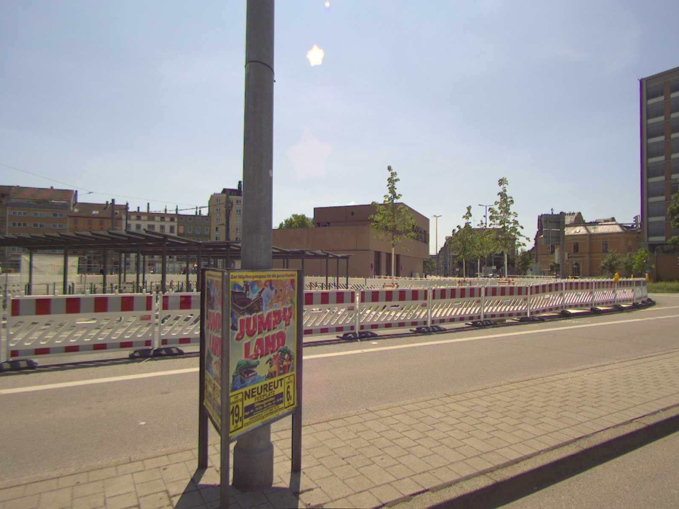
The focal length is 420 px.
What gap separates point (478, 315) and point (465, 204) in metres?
16.2

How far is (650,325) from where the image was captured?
36.1 feet

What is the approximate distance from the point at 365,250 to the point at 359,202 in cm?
1098

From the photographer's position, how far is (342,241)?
30.9m

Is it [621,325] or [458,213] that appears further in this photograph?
[458,213]

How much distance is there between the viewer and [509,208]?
20405 mm

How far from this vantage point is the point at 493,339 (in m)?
8.70

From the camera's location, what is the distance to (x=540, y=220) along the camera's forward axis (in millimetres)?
33926

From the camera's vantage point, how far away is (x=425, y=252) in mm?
49505

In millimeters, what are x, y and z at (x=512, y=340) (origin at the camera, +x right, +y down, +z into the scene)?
(3523, 1697, 8625)

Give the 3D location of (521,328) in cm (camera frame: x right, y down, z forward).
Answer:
(449, 176, 1043)

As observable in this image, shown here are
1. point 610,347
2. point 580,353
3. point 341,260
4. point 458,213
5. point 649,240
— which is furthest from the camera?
point 649,240

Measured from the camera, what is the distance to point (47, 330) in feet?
34.0

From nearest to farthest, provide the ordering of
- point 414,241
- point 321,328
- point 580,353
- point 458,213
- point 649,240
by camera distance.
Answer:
point 580,353 → point 321,328 → point 458,213 → point 414,241 → point 649,240

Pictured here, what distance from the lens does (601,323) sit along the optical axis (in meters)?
11.4

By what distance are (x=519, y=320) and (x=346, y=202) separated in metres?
29.7

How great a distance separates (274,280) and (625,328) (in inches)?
426

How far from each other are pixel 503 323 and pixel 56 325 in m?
12.3

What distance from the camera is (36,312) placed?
6.44 m

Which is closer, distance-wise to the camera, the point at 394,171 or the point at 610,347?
the point at 610,347

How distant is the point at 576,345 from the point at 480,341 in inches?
67.7

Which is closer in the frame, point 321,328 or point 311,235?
point 321,328

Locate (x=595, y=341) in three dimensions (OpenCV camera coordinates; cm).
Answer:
(504, 165, 839)
